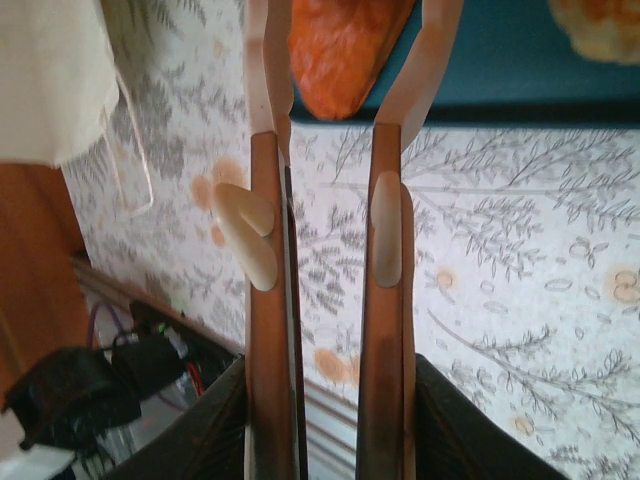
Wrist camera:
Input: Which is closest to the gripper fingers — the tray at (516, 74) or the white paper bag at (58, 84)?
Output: The tray.
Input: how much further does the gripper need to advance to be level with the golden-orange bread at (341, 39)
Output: About 4.2 inches.
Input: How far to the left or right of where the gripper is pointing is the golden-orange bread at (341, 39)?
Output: Right 0.2 inches.
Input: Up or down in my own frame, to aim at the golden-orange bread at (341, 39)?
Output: Up.
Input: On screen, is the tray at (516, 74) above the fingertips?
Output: Yes.
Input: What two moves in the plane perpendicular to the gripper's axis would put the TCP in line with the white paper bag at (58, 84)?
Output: Left 8.4 inches / up 1.8 inches.
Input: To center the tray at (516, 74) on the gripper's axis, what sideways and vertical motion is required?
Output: Right 2.9 inches / up 2.5 inches.
